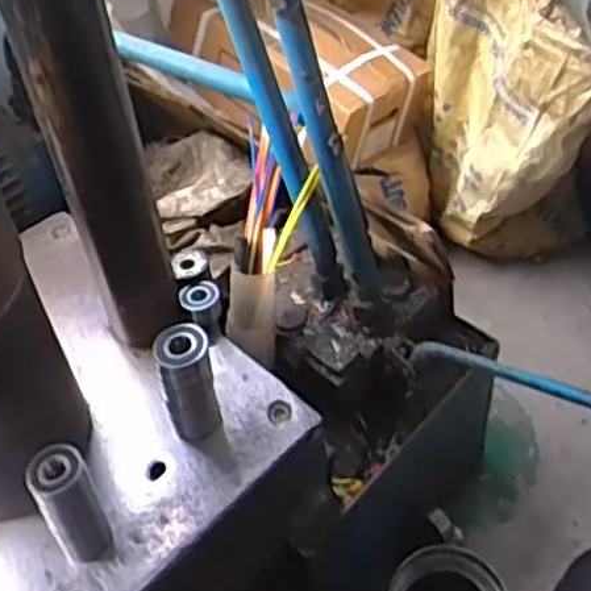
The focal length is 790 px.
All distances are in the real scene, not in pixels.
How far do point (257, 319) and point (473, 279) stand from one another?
2.116 feet

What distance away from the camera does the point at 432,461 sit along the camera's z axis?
102.6cm

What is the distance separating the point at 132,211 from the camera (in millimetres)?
628

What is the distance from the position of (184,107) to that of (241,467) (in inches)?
21.42

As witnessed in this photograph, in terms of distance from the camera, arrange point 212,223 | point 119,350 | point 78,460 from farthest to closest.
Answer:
point 212,223, point 119,350, point 78,460

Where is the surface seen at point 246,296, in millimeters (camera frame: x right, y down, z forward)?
(-47, -3, 778)

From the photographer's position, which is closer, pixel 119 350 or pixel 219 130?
pixel 119 350

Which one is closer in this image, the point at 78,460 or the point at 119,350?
the point at 78,460

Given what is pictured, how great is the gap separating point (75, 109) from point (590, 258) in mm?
1050

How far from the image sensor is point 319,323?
827 millimetres

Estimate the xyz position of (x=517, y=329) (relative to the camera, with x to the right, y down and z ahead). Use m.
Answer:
(0.367, 0.051, 1.295)

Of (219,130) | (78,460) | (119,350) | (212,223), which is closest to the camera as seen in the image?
(78,460)

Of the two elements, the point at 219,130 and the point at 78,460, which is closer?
the point at 78,460

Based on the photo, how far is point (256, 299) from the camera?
778 millimetres

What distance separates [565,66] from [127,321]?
59.7 cm

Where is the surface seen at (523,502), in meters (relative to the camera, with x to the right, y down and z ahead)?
(0.305, 0.268, 1.081)

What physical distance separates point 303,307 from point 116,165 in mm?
308

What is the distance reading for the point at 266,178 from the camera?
2.520 feet

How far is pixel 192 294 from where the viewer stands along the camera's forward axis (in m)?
0.717

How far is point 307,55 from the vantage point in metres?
0.611

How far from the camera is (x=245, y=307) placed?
2.559 ft

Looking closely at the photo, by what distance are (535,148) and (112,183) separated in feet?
2.098

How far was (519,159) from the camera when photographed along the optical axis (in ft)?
3.484
